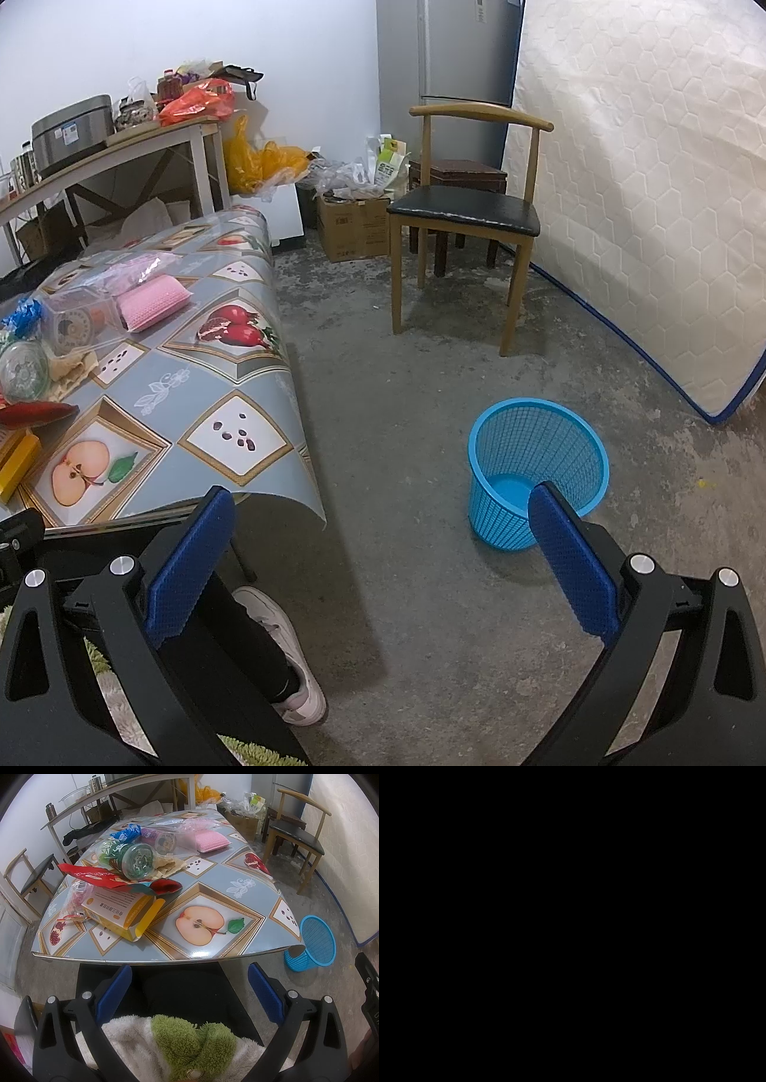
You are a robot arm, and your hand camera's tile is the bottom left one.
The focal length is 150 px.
1. How far is the tabletop at (x=248, y=887) from where the picture was taken (centimetres)? Leave out the unit.
23.6
2. How far is pixel (x=108, y=940) from where the picture was taken (centimetres)? Leave out the unit.
19.8
3. How far is the yellow box at (x=118, y=909) from where the picture was taken (centimetres)? Leave out the unit.
18.5
